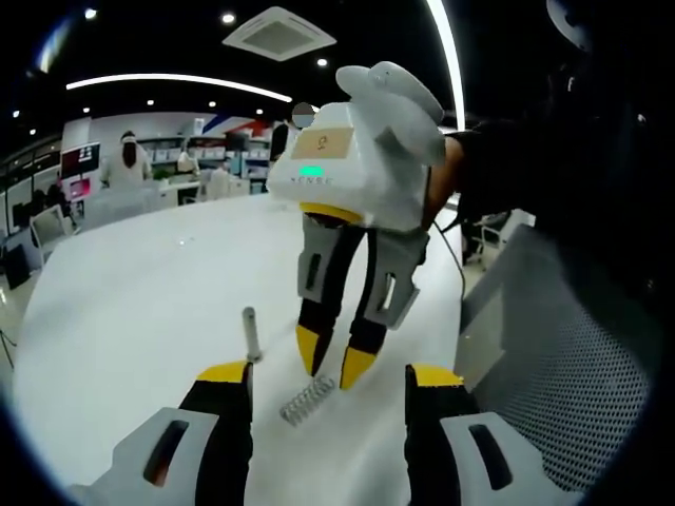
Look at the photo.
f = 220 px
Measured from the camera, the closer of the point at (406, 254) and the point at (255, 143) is the point at (406, 254).
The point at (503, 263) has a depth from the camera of 0.266 m.
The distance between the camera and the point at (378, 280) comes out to 0.137 m.
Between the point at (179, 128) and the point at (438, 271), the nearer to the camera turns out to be the point at (438, 271).
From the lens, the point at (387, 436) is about 0.131 m away.
